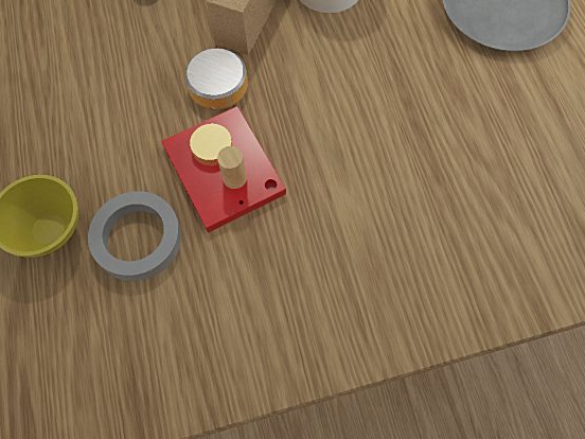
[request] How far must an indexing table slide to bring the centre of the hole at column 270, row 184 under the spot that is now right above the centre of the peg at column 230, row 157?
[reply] roughly 0.048 meters
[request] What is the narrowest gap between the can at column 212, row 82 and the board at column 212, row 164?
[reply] roughly 0.012 meters
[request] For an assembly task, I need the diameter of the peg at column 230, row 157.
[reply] roughly 0.031 meters
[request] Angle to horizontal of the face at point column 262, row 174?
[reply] roughly 1°
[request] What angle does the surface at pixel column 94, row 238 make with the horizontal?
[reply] roughly 0°
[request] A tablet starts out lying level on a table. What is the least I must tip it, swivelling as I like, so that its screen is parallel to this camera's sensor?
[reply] roughly 22°
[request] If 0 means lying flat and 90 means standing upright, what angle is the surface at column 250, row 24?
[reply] roughly 90°
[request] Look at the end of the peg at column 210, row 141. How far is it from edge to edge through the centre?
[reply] roughly 0.054 meters
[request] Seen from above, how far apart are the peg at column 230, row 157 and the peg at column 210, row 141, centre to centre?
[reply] roughly 0.055 meters
